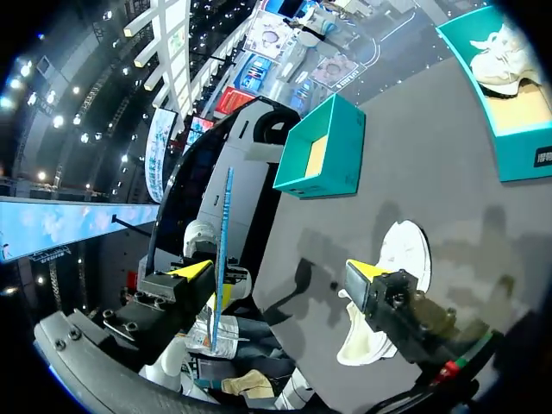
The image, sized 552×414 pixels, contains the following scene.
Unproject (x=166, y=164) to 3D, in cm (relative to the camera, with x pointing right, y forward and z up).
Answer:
(-400.1, 545.0, 120.7)

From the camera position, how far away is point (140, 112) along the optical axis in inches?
174.96

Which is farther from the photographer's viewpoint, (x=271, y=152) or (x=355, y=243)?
(x=271, y=152)

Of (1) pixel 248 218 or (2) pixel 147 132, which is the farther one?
(2) pixel 147 132

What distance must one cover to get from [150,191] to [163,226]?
13.662 ft

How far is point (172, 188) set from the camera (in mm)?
2380

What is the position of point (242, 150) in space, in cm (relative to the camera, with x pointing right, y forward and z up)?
(-57.0, 269.2, 73.6)

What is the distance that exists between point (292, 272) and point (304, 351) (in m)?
0.322

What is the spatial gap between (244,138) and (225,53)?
6.841m

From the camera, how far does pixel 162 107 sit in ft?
17.482

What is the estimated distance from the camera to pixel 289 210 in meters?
0.913

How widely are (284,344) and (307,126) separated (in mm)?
900

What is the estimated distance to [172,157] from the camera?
18.195 ft

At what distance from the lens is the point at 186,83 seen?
5.773m

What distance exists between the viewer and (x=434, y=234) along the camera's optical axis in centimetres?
25.0

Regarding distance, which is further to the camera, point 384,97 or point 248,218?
point 248,218

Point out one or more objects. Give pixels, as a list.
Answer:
- spare white shoe (503, 53)

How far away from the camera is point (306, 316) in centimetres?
50.5
